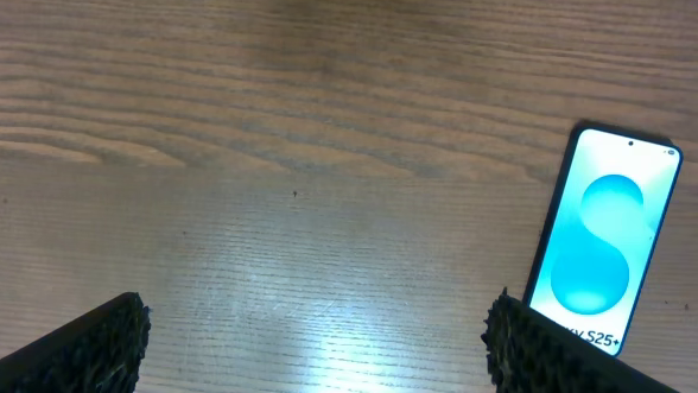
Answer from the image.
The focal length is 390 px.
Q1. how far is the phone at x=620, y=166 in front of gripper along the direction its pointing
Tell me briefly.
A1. Roughly 17.1 cm.

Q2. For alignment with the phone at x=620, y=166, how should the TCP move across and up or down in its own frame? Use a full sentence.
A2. Move the gripper 20.7 cm to the right and 3.6 cm down.

